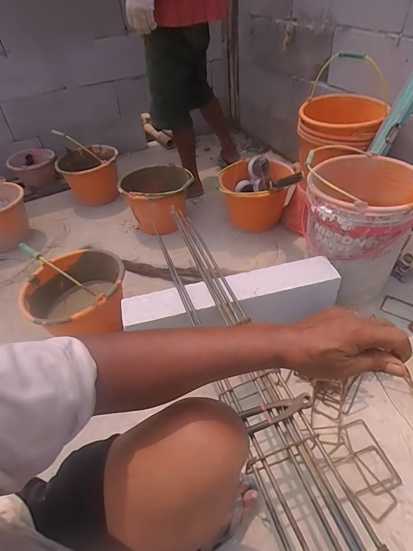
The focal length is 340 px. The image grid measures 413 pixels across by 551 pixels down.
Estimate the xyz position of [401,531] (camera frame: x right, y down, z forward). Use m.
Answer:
(0.417, 0.548, 0.718)

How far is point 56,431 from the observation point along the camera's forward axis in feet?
0.996

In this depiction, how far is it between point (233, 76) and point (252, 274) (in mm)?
2096

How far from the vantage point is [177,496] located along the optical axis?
371mm

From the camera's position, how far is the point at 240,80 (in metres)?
2.454

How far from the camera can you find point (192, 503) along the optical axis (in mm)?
375

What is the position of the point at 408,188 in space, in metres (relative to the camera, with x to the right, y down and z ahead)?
(0.636, -0.275, 1.055)

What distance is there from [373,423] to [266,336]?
2.375ft

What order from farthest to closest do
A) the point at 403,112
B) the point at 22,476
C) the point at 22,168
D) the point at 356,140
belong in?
1. the point at 22,168
2. the point at 356,140
3. the point at 403,112
4. the point at 22,476

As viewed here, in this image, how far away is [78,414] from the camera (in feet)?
1.086

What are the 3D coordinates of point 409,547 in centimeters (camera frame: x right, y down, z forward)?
(42.3, 56.7, 69.8)

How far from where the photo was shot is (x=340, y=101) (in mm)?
1242

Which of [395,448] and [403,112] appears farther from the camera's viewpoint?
[403,112]

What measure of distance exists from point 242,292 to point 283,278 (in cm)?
13.3

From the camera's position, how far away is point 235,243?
60.76 inches

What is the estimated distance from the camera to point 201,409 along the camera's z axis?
411mm

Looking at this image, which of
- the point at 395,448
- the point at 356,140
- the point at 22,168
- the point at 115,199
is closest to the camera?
the point at 395,448

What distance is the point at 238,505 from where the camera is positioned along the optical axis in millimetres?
725

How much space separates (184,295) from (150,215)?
703 millimetres

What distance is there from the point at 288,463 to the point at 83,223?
173.0 cm

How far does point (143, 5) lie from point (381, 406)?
1.433 m

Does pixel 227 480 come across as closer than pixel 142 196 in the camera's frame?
Yes
